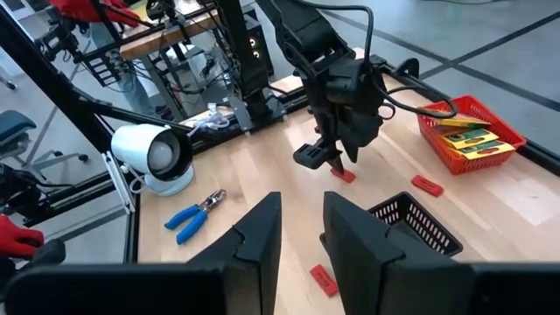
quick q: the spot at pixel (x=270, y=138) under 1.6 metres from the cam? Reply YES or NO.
YES
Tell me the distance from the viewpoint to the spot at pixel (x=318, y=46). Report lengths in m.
Roughly 0.416 metres.
